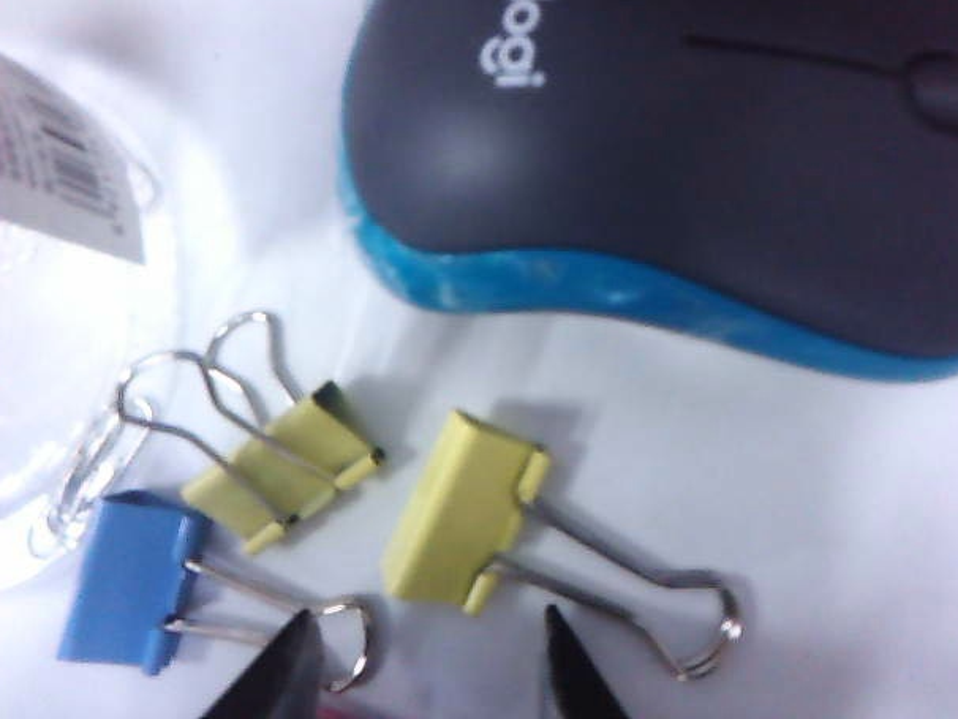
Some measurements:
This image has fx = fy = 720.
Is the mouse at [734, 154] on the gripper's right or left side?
right
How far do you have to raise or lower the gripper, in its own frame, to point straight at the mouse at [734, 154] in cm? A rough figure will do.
6 cm up
